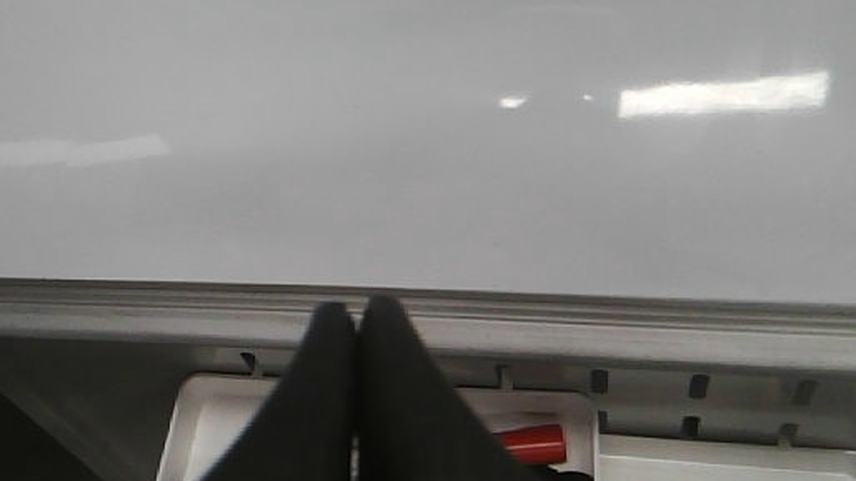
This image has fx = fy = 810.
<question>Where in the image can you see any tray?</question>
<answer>(220,415)</answer>
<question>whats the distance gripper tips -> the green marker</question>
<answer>not found</answer>
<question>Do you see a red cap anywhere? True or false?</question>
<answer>true</answer>
